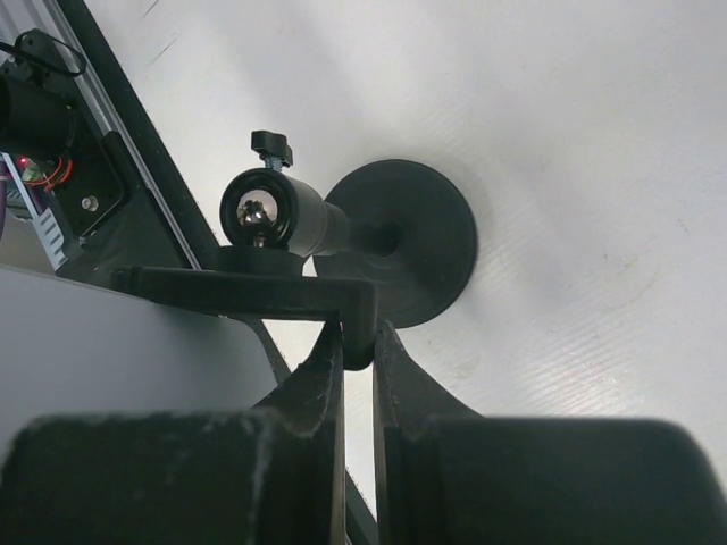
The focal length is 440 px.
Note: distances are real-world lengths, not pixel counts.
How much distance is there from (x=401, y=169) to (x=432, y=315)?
100 mm

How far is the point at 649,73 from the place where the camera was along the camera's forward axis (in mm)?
258

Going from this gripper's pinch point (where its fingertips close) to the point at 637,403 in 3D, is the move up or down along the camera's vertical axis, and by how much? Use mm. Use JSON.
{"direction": "down", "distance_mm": 56}

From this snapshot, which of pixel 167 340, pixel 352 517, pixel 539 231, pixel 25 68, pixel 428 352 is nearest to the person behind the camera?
pixel 167 340

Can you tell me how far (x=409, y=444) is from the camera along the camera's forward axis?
41mm

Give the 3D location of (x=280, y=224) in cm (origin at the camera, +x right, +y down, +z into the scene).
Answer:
(-2.6, -1.7, 13.6)

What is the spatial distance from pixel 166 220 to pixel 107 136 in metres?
0.10

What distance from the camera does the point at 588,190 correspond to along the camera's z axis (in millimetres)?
269

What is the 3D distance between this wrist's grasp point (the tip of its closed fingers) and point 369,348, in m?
0.03

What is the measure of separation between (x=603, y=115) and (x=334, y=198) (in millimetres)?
178

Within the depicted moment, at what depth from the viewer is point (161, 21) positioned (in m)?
0.38

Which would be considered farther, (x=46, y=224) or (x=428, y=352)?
(x=46, y=224)

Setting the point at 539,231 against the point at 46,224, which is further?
the point at 46,224

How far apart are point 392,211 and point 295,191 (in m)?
0.17

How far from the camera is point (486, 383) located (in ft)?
0.95

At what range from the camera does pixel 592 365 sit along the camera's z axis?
268 mm

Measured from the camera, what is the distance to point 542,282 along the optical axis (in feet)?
0.91

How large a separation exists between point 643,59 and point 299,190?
24.1 cm

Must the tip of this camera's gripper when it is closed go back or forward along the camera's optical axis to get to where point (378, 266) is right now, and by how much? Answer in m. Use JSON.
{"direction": "forward", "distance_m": 0.159}

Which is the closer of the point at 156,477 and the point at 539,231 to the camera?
the point at 156,477

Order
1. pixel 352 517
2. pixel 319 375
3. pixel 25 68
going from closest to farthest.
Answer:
pixel 319 375 → pixel 352 517 → pixel 25 68

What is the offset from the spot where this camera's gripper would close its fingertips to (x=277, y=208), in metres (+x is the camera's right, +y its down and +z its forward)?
(-0.025, -0.039, -0.013)

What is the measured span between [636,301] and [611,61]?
5.71 inches

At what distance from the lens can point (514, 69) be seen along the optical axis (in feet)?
0.93

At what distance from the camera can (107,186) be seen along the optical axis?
15.31 inches

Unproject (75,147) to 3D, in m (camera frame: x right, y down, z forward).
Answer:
(-0.263, -0.120, 0.399)

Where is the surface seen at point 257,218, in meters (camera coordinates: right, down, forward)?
(-0.033, -0.018, 0.135)
